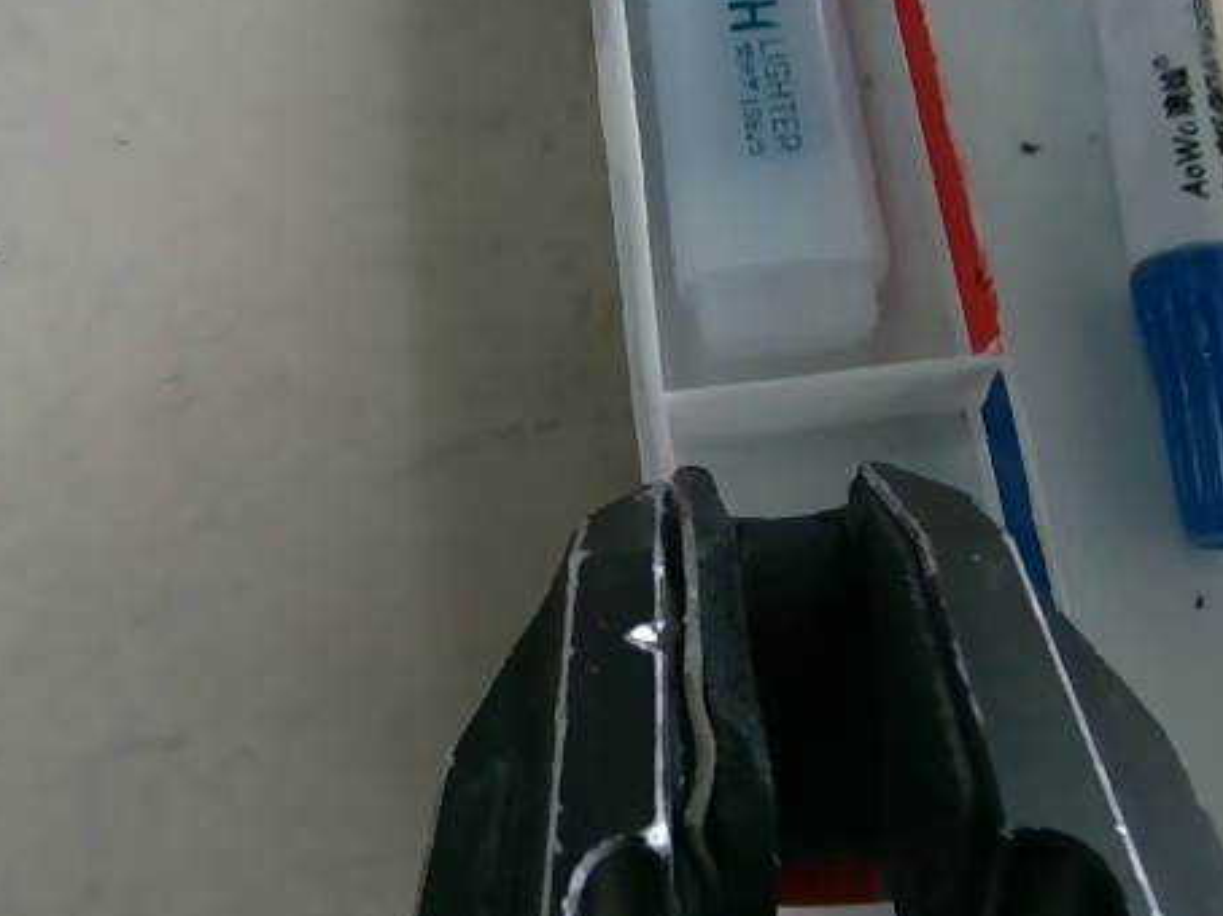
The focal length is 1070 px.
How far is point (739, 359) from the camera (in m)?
0.122
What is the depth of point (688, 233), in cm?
12.0
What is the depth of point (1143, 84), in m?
0.120
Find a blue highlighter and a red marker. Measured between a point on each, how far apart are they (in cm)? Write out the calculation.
Blue highlighter: at (739, 71), depth: about 12.4 cm
Red marker: at (822, 874), depth: about 8.1 cm
Difference in the image plane: about 7.5 cm
Depth difference = 12.4 - 8.1 = 4.3 cm
Distance = sqrt(difference in the image plane^2 + depth difference^2) = sqrt(7.5^2 + 4.3^2) = 8.6 cm
